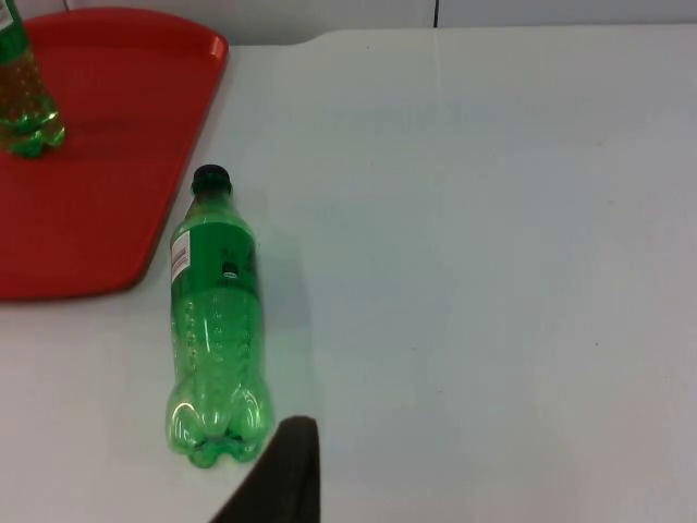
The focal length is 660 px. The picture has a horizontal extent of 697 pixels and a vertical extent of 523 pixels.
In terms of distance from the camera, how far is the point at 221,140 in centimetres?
60.7

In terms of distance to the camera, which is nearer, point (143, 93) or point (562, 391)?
point (562, 391)

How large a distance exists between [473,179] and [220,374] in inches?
11.38

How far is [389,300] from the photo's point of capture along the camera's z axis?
19.01 inches

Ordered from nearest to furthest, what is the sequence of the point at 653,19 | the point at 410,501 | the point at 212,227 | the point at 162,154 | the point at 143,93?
the point at 410,501, the point at 212,227, the point at 162,154, the point at 143,93, the point at 653,19

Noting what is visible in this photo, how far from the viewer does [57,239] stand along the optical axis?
1.728 ft

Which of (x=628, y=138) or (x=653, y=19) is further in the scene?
(x=653, y=19)

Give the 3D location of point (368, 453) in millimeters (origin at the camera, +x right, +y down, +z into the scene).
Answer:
(13, 106, 407)

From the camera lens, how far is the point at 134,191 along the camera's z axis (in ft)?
1.840

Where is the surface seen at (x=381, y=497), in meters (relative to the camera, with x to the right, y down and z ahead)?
(0.020, 0.127, 0.389)

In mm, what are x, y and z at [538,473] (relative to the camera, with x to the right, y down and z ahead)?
(113, 115, 397)

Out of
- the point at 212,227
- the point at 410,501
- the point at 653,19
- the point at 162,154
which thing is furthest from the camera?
the point at 653,19

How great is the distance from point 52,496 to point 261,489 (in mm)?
363

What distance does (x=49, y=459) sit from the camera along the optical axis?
41.0cm

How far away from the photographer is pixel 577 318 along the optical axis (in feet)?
1.539

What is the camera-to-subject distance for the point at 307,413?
0.426m

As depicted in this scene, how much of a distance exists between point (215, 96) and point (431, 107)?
0.690 feet

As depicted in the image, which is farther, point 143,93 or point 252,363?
point 143,93

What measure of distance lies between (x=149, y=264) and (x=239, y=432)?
0.184m

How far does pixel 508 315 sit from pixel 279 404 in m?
0.173

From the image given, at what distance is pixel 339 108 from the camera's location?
0.634 meters

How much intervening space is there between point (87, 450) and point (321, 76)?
42.3cm

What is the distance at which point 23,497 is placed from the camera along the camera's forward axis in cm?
39.5
